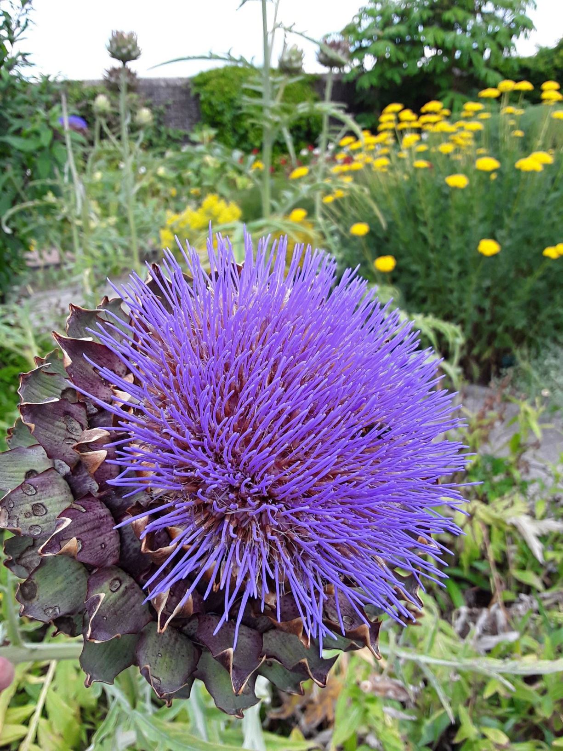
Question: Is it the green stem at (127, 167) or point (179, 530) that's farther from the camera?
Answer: The green stem at (127, 167).

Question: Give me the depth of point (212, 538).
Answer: 2.54 m.

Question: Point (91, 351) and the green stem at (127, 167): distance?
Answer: 1.32 m.

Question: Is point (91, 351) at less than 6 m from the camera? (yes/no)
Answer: Yes.

